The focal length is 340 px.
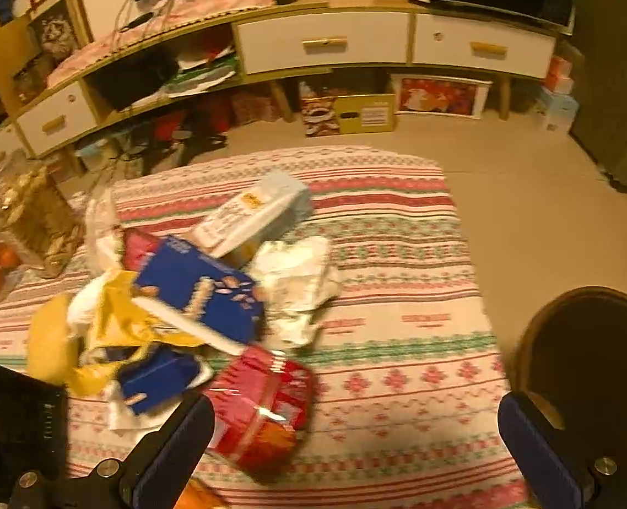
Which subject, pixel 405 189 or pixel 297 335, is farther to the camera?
pixel 405 189

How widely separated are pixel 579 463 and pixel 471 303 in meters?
0.212

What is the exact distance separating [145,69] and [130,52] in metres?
0.131

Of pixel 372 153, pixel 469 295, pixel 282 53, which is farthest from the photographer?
pixel 282 53

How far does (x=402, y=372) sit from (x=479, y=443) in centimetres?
7.6

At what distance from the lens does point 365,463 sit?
184mm

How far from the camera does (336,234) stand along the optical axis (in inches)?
11.99

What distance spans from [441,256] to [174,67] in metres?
1.050

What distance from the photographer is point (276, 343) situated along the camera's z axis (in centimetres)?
24.7

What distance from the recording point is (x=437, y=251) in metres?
0.291

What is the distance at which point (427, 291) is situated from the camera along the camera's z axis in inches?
10.44

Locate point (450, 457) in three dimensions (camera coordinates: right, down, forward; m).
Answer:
(0.088, 0.132, 0.180)

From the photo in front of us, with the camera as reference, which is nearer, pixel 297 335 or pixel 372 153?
pixel 297 335

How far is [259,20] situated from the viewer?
0.758 meters

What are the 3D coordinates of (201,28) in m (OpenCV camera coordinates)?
(-0.332, -0.640, 0.763)

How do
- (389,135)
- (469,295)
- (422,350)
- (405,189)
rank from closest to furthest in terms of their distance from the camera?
(422,350), (469,295), (405,189), (389,135)

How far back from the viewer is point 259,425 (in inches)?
7.10

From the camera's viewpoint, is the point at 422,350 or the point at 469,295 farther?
the point at 469,295

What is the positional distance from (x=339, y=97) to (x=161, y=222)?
714 mm

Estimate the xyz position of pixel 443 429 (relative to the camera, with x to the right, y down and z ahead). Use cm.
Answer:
(8.6, 11.6, 19.3)

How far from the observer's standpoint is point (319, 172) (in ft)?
1.186

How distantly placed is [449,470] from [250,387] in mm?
140

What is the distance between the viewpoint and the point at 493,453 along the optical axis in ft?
0.577
